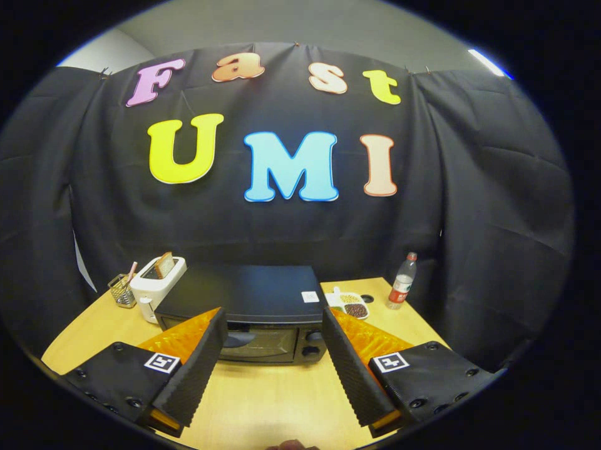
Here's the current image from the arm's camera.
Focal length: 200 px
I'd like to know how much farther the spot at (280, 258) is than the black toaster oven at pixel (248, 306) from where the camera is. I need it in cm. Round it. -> 43 centimeters
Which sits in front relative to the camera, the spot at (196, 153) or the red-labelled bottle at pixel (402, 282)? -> the red-labelled bottle at pixel (402, 282)
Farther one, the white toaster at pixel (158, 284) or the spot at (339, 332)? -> the white toaster at pixel (158, 284)
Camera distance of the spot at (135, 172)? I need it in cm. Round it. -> 59 centimeters
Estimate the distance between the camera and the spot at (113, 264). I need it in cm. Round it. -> 62 centimeters
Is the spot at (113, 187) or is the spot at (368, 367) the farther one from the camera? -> the spot at (113, 187)
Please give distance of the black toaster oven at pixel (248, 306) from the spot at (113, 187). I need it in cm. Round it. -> 84 centimeters
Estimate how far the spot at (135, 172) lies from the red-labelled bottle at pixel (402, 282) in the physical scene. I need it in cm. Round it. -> 110 centimeters
